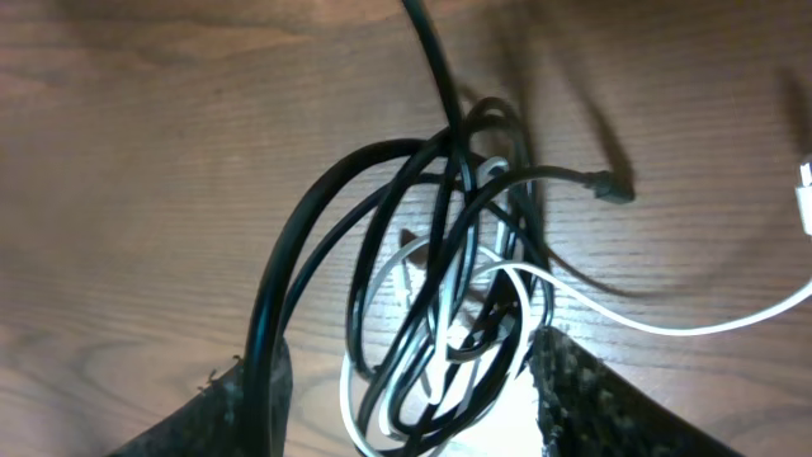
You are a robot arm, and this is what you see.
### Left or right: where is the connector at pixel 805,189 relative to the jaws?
Right

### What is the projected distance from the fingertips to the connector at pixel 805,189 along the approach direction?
74 millimeters

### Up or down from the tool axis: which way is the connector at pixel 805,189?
Up

